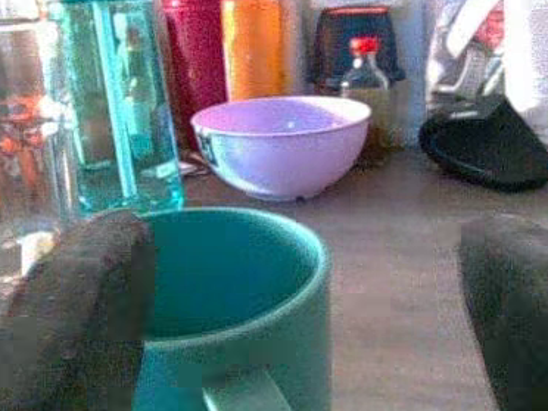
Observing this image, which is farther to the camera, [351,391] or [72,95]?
[72,95]

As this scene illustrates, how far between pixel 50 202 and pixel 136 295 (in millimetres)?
292

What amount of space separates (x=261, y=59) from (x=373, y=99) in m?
0.111

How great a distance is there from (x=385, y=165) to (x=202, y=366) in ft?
1.454

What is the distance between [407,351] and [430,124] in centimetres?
26.9

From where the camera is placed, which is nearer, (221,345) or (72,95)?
(221,345)

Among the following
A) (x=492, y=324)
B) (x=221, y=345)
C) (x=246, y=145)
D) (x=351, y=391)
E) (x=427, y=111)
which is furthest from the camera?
(x=427, y=111)

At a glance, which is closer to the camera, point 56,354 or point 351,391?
point 56,354

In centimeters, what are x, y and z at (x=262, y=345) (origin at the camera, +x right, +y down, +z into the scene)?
(-0.2, 3.2, 13.6)

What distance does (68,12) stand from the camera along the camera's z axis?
0.381m

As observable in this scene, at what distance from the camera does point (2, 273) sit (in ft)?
1.149

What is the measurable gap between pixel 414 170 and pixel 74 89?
297mm

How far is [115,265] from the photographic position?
0.255 ft

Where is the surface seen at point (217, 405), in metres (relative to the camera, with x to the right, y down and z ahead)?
(-0.012, 0.042, 0.127)

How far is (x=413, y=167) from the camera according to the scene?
541mm

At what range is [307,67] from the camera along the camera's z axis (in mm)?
571

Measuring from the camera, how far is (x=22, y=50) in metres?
0.326

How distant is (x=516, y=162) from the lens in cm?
46.1

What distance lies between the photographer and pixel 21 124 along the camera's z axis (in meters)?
0.333

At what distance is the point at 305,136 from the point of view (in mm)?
428

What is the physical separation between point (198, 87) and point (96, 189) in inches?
8.09

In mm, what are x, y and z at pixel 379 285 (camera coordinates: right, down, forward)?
(59, 44, 331)

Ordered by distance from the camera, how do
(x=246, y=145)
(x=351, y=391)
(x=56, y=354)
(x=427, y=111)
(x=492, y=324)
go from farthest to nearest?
(x=427, y=111) → (x=246, y=145) → (x=351, y=391) → (x=492, y=324) → (x=56, y=354)
